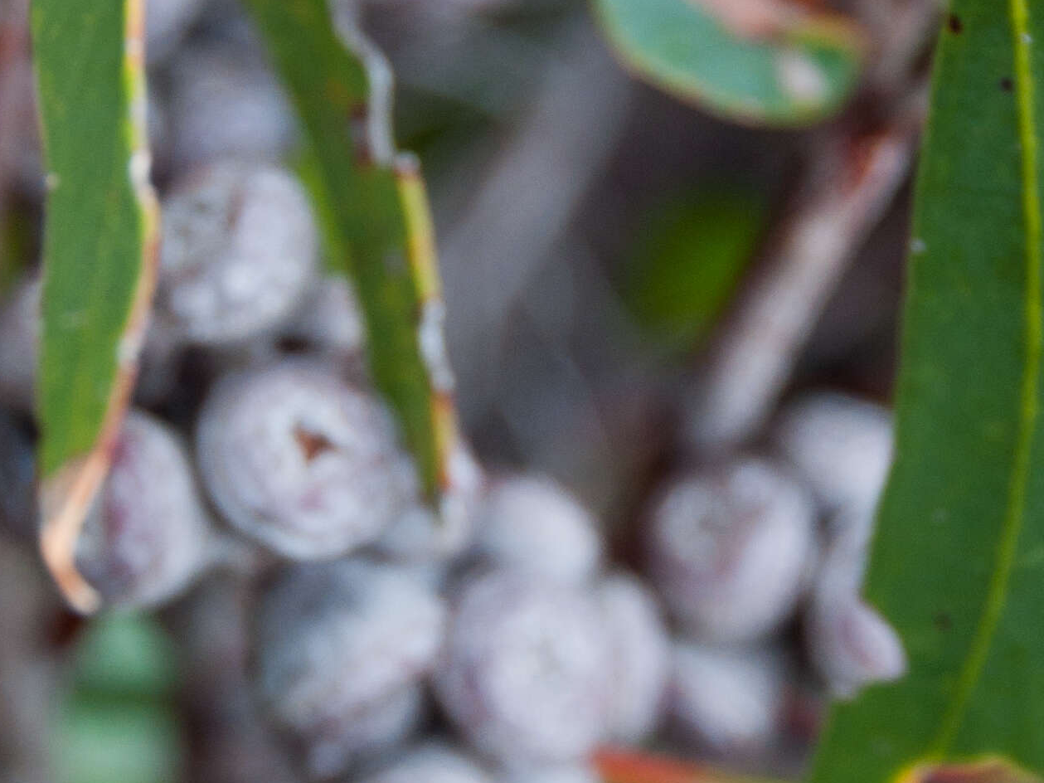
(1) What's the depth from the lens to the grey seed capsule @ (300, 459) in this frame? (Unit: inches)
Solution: 7.6
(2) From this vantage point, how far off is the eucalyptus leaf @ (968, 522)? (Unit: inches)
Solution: 7.3
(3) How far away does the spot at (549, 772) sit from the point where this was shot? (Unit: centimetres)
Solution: 20.6
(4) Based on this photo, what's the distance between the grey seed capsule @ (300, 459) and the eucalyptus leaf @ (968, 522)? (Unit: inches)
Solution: 1.6
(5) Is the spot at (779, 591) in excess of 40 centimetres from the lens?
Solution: no
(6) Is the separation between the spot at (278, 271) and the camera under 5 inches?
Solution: no
